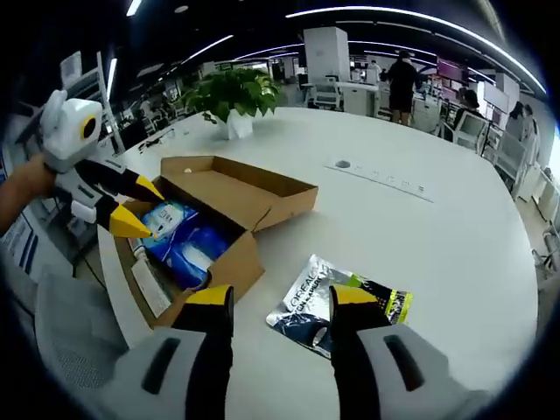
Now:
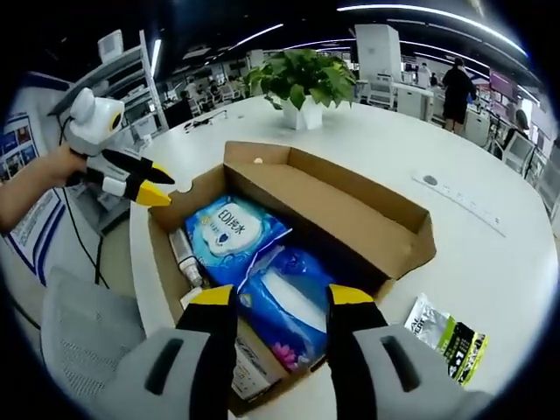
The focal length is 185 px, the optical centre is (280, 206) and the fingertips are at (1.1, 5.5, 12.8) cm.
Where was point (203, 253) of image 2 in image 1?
[149, 241]
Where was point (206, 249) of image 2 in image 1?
[151, 239]
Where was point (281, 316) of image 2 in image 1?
[186, 266]
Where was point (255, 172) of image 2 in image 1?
[182, 179]
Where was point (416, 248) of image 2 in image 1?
[276, 207]
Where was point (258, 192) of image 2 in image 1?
[182, 193]
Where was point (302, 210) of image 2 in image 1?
[203, 198]
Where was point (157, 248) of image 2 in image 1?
[118, 246]
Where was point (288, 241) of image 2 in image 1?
[201, 223]
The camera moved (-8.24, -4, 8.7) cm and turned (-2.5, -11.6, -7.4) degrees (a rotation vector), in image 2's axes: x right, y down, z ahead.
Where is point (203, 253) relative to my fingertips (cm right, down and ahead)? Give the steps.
Same point in image 1: (149, 241)
Lens distortion: large, but it mostly cancels out here
Without the rotation = (149, 241) rotated by (2.5, 11.6, 7.4) degrees = (197, 216)
Shift in y = 216 - 253 = -37 px
Pixels from centre = 216 - 206 = 10 px
Depth = (focal length · move down - pixels from centre · move ahead) / shift = (185 · (-4) - 10 · 8.7) / (-37) = (-740 - 87) / (-37) = -827 / (-37) = 22.4 cm
Right of the camera ≈ -10.2 cm
Down from the camera ≈ 6.1 cm
From the fingertips = (right, down, depth) - fingertips = (-10.2, 6.1, 22.4) - (1.1, 5.5, 12.8) = (-11.3, 0.6, 9.6) cm
Between the fingers? no
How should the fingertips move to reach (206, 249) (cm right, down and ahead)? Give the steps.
Same point in image 1: (151, 239)
Lens distortion: large, but it mostly cancels out here
Without the rotation = (151, 239) rotated by (2.5, 11.6, 7.4) degrees = (199, 215)
Shift in y = 215 - 249 = -34 px
Pixels from centre = 215 - 206 = 9 px
Depth = (focal length · move down - pixels from centre · move ahead) / shift = (185 · (-4) - 9 · 8.7) / (-34) = (-740 - 78.3) / (-34) = -818.3 / (-34) = 24.1 cm
Right of the camera ≈ -10.4 cm
Down from the camera ≈ 6.1 cm
From the fingertips = (right, down, depth) - fingertips = (-10.4, 6.1, 24.1) - (1.1, 5.5, 12.8) = (-11.5, 0.6, 11.3) cm
Between the fingers? no
